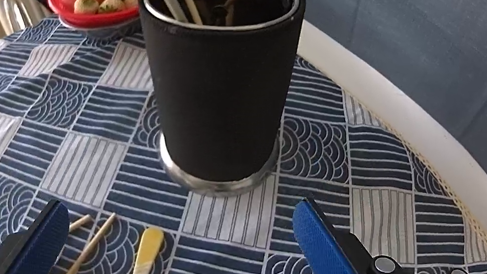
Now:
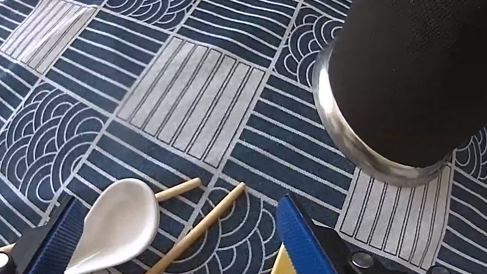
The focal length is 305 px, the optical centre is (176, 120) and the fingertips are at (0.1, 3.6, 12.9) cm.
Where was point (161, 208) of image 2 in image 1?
[71, 235]
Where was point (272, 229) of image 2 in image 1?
[137, 237]
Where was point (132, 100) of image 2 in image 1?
[48, 177]
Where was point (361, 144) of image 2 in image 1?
[188, 176]
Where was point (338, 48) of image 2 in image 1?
[162, 121]
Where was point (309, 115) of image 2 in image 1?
[154, 166]
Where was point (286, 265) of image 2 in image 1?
[144, 254]
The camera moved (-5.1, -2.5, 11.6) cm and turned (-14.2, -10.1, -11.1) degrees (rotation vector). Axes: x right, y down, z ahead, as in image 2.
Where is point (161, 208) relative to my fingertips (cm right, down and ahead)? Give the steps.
Same point in image 1: (71, 235)
Lens distortion: too large to triangulate
Depth ≈ 15.8 cm
Right of the camera = (x - centre x) * depth / focal length = (161 - 176) * 15.8 / 305 = -0.8 cm
Down from the camera = (y - centre y) * depth / focal length = (208 - 120) * 15.8 / 305 = 4.6 cm
Offset = (right, down, depth) - fingertips = (-0.8, 4.6, 15.8) - (0.1, 3.6, 12.9) = (-0.9, 1.0, 2.9) cm
Between the fingers? no
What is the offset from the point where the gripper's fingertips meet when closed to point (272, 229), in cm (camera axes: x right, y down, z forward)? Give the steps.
Same point in image 1: (137, 237)
Lens distortion: too large to triangulate
Depth ≈ 14.5 cm
Right of the camera ≈ 5.0 cm
Down from the camera ≈ 5.7 cm
Offset = (right, down, depth) - fingertips = (5.0, 5.7, 14.5) - (0.1, 3.6, 12.9) = (4.9, 2.1, 1.6) cm
Between the fingers? no
